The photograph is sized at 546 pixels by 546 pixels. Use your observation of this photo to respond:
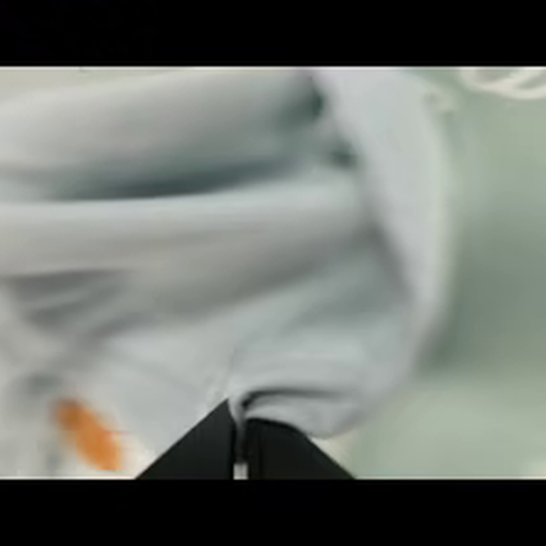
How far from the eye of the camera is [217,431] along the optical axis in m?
0.158

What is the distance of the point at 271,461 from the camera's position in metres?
0.143

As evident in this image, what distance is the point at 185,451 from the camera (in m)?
0.143

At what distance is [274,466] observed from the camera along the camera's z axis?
14.0 cm

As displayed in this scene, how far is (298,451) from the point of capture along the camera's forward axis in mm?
146

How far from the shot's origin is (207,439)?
152mm
